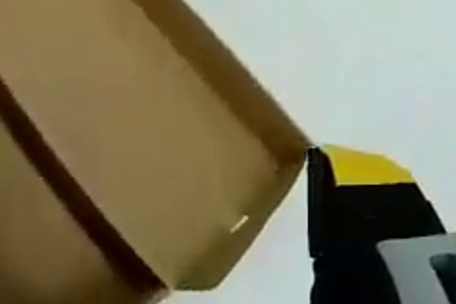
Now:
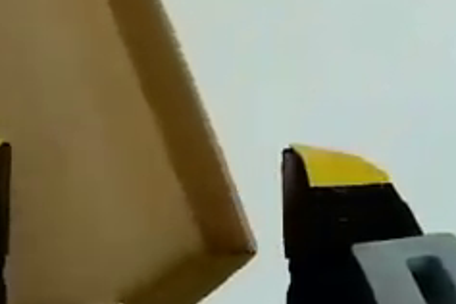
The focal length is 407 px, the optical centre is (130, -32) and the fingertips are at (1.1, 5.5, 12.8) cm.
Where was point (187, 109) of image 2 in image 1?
[245, 84]
